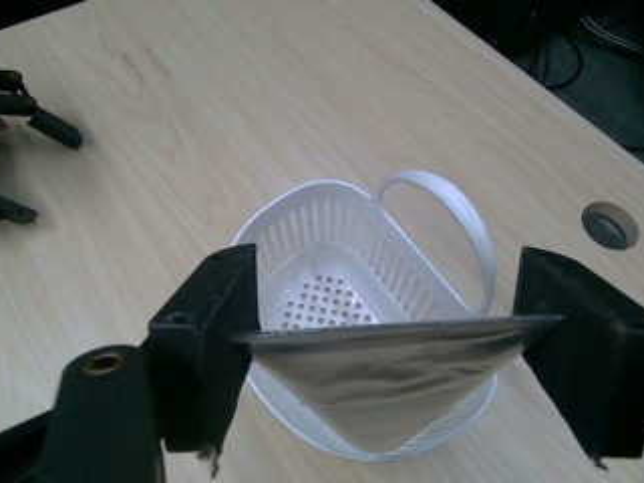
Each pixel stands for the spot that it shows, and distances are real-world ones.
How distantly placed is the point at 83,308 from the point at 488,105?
40.9 cm

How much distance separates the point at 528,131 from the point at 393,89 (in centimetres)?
14.1

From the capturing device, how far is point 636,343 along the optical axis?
64 mm

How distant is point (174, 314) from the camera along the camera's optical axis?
7.3 centimetres

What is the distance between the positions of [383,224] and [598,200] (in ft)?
0.803

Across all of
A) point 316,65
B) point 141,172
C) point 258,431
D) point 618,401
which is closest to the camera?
point 618,401

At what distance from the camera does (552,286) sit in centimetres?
8.5

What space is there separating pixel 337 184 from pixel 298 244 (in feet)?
0.213

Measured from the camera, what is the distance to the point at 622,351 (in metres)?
0.065

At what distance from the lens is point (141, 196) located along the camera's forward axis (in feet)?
1.272

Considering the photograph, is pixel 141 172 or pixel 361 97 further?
pixel 361 97

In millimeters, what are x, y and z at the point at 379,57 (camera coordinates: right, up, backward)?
(63, 200, -471)

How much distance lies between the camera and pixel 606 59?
4.802 feet

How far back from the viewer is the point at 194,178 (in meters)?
0.397

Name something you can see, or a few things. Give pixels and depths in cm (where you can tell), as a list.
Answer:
- packet [381, 383]
- basket [320, 202]: 28.3 cm

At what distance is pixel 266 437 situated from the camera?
29.4cm

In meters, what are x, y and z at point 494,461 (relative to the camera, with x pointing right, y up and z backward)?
(0.114, -0.146, -0.284)

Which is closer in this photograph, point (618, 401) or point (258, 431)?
point (618, 401)
